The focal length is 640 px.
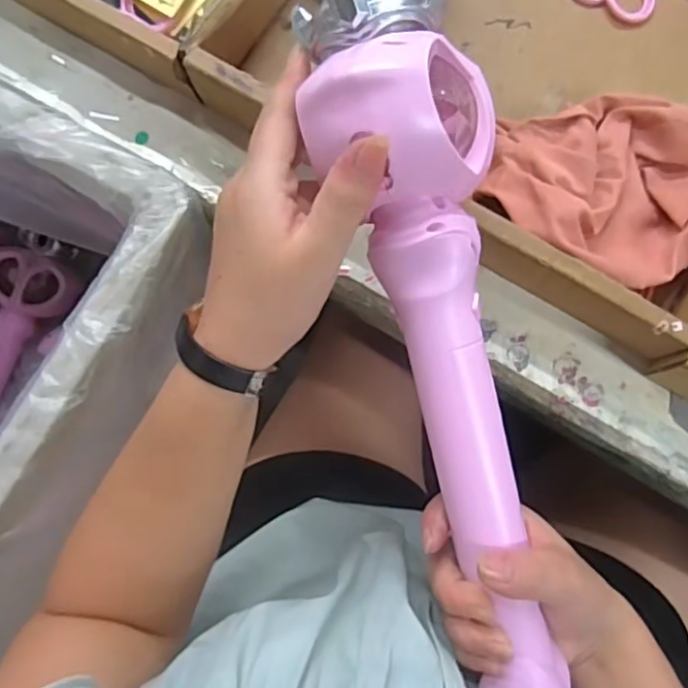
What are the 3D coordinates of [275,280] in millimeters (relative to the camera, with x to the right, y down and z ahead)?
(-27, -27, 273)

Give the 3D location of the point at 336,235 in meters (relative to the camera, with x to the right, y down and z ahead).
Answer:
(-0.001, -0.046, 0.271)

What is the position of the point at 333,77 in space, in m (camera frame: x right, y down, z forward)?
(-0.003, -0.106, 0.255)

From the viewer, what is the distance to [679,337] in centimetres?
34.5

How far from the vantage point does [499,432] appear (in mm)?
311

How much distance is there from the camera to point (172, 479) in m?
0.316

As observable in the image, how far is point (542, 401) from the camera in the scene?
15.71 inches

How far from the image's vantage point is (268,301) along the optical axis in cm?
27.5

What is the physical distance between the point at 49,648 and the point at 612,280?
347 mm

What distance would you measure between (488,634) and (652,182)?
0.980 feet

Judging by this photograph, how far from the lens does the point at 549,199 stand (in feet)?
1.187

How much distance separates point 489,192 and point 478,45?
0.134 metres

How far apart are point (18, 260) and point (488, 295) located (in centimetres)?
57.6

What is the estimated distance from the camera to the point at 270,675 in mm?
268

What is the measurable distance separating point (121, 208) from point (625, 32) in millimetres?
362

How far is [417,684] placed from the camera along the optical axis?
0.908 feet

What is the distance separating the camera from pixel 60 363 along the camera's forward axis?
1.289 ft
